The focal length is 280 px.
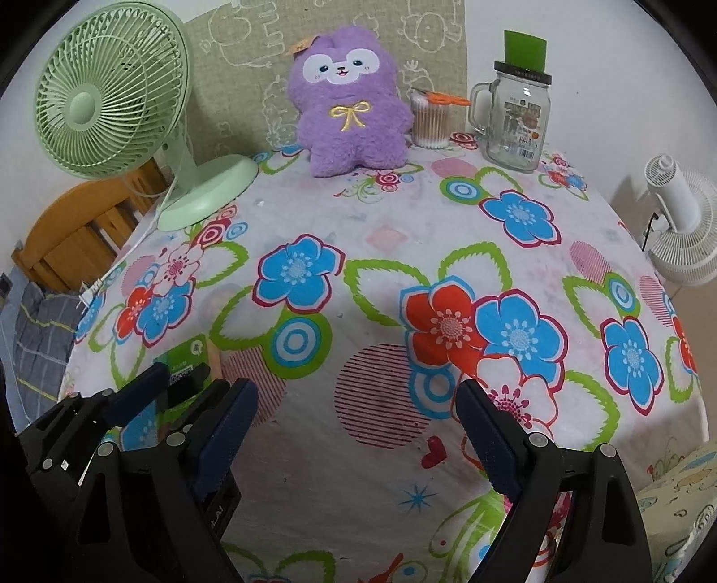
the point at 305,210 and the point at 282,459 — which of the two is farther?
the point at 305,210

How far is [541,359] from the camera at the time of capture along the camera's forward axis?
0.482 feet

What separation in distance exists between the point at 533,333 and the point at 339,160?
0.840 ft

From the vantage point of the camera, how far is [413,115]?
288 millimetres

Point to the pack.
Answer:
(187,359)

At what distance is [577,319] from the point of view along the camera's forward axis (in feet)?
0.515

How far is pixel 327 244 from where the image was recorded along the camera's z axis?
0.748 ft

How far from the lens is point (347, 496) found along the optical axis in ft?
0.397

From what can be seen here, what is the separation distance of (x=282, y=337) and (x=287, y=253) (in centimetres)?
8.2

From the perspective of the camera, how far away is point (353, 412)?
0.484 ft

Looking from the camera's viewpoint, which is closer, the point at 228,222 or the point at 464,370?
the point at 464,370

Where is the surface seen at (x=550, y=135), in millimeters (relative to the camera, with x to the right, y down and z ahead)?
(353, -313, 334)

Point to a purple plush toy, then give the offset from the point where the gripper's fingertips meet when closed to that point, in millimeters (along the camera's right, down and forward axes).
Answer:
(350, 112), offset (-8, -246, 114)

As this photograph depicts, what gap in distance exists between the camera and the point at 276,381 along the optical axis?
164 mm

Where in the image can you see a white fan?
(681,224)

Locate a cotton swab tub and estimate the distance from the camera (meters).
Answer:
(429, 122), 0.289 meters

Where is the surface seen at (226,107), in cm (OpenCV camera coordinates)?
(-20.6, -31.6, 31.6)

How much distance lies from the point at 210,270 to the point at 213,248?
1.33 inches

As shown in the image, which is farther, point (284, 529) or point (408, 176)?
point (408, 176)

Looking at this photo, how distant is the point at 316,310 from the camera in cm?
19.1

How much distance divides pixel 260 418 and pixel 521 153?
375mm
